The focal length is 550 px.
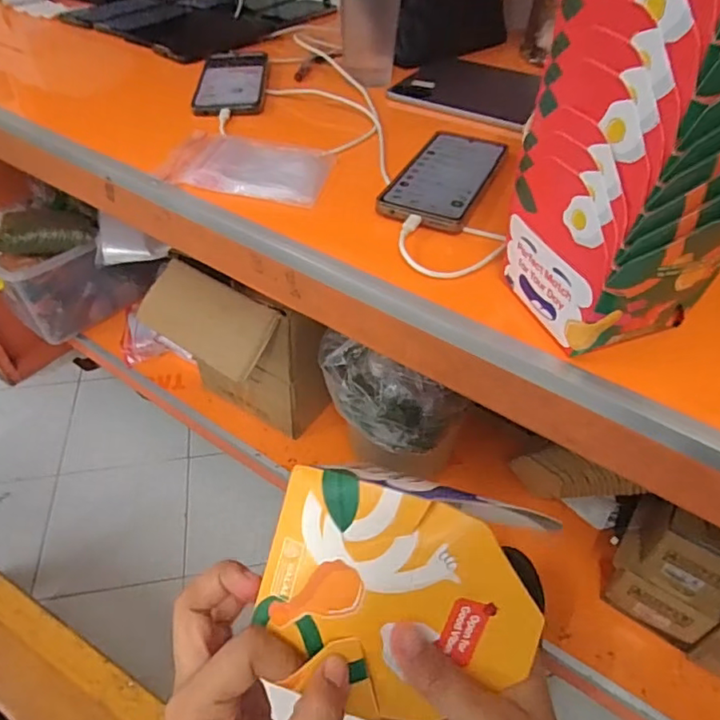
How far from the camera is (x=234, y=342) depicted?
92.0 centimetres

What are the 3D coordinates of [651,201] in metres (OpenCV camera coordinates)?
(0.142, -0.077, 0.271)

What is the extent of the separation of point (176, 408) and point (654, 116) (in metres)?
1.140

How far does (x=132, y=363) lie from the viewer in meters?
1.259

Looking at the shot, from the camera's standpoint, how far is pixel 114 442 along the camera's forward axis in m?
1.327

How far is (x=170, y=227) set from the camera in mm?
526

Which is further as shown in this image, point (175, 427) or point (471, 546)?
point (175, 427)

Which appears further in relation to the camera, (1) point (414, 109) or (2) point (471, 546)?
(1) point (414, 109)

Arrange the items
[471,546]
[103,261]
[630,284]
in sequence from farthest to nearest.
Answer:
[103,261], [630,284], [471,546]

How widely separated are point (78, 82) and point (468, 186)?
0.934 m

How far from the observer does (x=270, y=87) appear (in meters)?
0.673

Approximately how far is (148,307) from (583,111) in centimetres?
82.9

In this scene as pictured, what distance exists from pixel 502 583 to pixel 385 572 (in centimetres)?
4.6

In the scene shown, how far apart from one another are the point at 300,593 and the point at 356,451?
932 millimetres

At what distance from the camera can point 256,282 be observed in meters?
0.484

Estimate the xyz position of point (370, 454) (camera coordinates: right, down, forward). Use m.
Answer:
(0.021, 0.196, 1.147)

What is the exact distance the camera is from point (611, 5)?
10.04 inches

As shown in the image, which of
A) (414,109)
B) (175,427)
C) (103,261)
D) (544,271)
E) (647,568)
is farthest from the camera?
(175,427)

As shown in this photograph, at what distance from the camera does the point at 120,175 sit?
1.744ft

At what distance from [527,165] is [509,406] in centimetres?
16.5

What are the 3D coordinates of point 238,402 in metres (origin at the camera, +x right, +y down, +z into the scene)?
(-0.257, 0.089, 1.156)

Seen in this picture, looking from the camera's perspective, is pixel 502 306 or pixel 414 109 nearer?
pixel 502 306

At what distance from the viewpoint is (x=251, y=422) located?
3.798 feet
